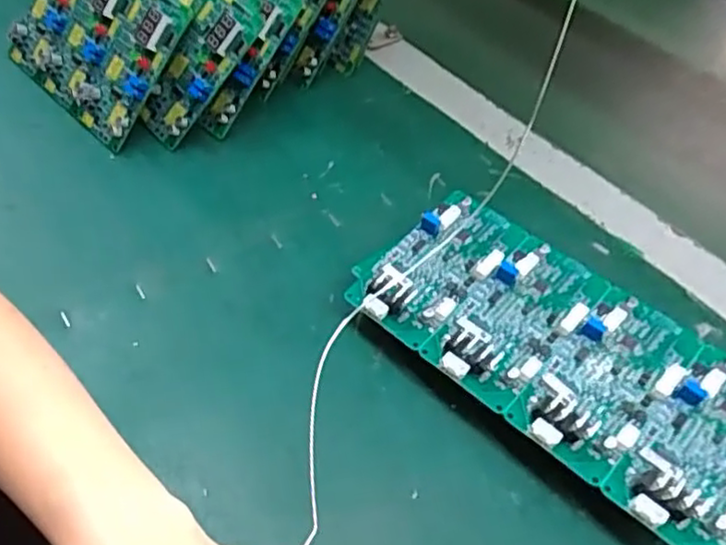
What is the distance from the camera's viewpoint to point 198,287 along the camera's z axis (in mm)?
378

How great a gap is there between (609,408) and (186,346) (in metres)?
0.212

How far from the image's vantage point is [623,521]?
343mm

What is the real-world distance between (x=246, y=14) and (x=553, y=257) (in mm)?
245

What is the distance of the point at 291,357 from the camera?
36.1cm

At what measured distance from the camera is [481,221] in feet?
1.337

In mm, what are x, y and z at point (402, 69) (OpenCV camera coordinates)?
(28, -168, 573)

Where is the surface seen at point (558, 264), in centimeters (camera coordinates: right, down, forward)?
(10.3, -0.4, 39.5)

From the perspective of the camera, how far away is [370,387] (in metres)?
0.356

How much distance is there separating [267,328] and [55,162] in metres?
0.193

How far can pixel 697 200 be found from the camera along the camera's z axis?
1.783 feet

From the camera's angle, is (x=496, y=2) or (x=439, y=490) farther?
(x=496, y=2)

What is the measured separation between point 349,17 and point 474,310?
268 mm

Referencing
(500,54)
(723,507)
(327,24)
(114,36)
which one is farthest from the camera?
(500,54)

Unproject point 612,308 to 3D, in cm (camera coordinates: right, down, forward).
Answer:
(12.4, 1.9, 37.9)

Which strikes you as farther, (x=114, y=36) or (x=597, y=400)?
(x=114, y=36)

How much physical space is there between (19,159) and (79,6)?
11.8 centimetres

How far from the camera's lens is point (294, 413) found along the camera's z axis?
13.06 inches

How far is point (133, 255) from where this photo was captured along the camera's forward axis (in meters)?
0.377

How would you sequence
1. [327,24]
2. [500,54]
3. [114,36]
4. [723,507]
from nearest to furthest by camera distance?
1. [723,507]
2. [114,36]
3. [327,24]
4. [500,54]

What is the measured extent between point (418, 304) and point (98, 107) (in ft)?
0.845

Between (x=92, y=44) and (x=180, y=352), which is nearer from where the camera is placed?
(x=180, y=352)

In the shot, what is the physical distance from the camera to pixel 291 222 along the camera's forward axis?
1.416 feet
